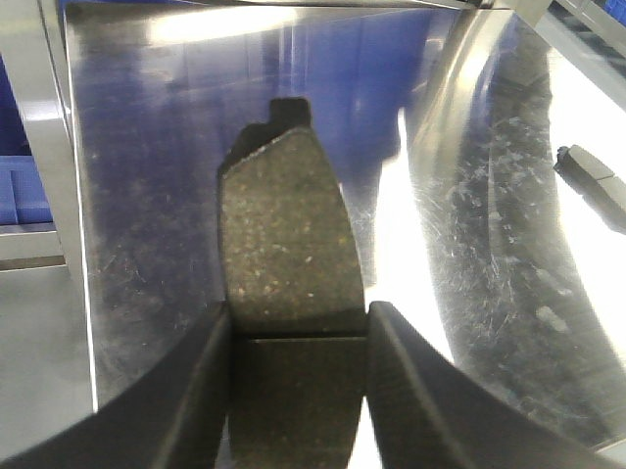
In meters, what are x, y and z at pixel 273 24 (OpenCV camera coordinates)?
(-0.045, -0.243, 0.550)

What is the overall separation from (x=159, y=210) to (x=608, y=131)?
493 mm

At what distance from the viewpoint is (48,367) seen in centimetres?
111.2

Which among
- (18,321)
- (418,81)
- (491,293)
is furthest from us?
(18,321)

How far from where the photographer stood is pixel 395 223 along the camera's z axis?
396 millimetres

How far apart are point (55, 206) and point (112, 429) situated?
0.75 metres

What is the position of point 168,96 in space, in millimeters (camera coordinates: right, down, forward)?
(-133, -128, 438)

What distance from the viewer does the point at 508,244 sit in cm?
40.7

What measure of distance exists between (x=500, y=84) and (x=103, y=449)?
59.6cm

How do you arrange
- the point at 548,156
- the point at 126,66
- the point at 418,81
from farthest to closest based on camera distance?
1. the point at 418,81
2. the point at 548,156
3. the point at 126,66

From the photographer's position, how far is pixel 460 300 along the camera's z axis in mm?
362

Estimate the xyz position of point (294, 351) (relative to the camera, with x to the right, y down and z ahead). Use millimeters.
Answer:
(-4, 27, 114)

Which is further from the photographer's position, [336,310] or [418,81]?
[418,81]

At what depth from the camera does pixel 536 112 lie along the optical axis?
1.782 feet

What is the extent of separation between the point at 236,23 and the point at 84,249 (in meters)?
0.33

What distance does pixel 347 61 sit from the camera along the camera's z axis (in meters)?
0.54

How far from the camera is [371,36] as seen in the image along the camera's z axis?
0.58 metres

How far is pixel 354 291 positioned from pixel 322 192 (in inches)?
0.95

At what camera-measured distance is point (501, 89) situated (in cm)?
56.0

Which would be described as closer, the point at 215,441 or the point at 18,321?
the point at 215,441

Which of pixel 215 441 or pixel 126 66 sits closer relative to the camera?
pixel 215 441

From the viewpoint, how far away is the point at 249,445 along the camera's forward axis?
0.402ft

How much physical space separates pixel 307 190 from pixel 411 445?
0.188 ft
